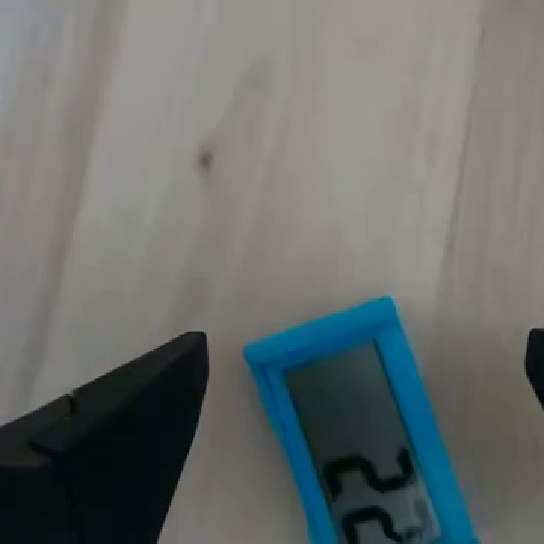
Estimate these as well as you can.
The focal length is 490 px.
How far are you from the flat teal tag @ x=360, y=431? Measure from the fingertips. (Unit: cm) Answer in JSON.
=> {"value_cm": 1.7}
